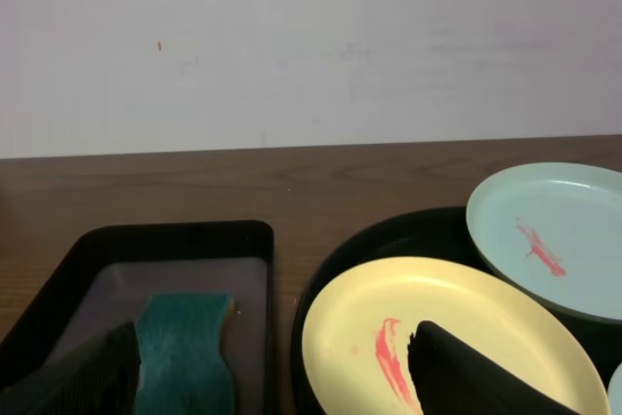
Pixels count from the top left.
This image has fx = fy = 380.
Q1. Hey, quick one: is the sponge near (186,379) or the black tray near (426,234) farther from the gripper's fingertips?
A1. the black tray

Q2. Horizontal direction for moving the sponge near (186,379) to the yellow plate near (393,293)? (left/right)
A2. right

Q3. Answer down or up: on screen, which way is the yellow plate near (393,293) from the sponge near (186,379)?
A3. up

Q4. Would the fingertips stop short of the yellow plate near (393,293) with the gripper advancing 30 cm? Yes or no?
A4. no

